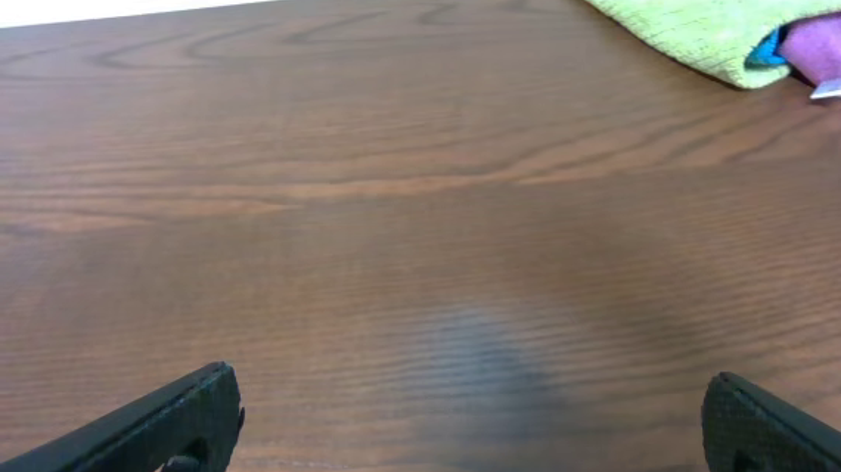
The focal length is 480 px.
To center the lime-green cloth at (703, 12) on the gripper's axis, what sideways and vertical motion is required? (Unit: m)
right 0.185 metres, up 0.073 metres
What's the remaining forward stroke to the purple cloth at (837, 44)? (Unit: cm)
30.1 centimetres
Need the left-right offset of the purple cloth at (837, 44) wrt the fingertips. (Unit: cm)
right 26.7 centimetres
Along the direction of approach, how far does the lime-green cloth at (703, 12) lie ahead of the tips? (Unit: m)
0.347 metres
